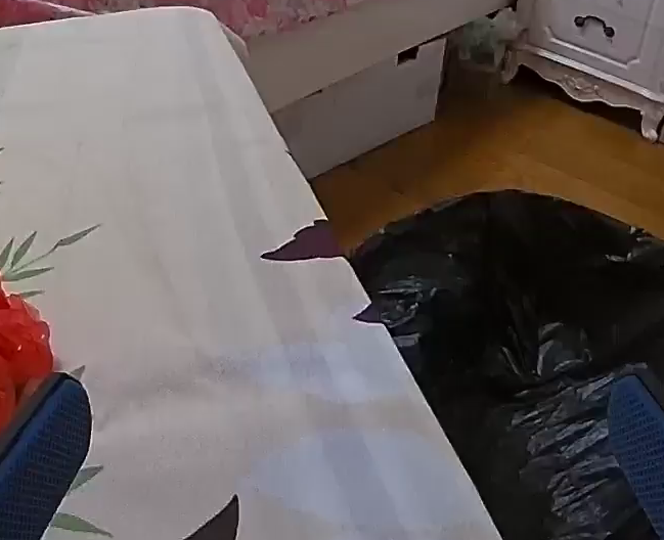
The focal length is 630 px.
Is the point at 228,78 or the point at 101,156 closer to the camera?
the point at 101,156

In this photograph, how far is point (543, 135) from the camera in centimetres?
163.5

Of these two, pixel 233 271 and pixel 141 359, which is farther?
pixel 233 271

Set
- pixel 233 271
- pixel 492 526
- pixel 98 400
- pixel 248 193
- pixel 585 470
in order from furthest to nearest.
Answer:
pixel 585 470 → pixel 248 193 → pixel 233 271 → pixel 98 400 → pixel 492 526

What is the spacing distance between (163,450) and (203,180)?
140 millimetres

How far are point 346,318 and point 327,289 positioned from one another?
16 mm

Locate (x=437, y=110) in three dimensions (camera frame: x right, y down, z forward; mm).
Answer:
(292, -439, 1694)

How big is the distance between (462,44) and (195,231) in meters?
1.520

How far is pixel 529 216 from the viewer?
15.76 inches

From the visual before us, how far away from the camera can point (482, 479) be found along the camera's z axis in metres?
0.358

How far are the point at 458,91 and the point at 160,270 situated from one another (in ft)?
5.518

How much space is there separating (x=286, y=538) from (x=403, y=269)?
0.243 metres

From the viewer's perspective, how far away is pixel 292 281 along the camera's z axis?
235 millimetres

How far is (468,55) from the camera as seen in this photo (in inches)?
63.84

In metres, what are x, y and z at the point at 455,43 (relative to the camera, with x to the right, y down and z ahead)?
(0.339, -0.616, 1.625)

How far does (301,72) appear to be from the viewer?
44.72 inches

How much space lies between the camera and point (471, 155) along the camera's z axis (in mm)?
1530

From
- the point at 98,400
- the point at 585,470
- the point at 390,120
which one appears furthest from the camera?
the point at 390,120

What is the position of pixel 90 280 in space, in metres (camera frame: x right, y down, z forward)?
(-0.092, 0.005, 0.229)

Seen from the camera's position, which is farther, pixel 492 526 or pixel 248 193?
pixel 248 193

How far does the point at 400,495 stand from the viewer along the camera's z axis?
6.78 inches

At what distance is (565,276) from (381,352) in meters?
0.245

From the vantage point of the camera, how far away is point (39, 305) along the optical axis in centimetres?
21.6
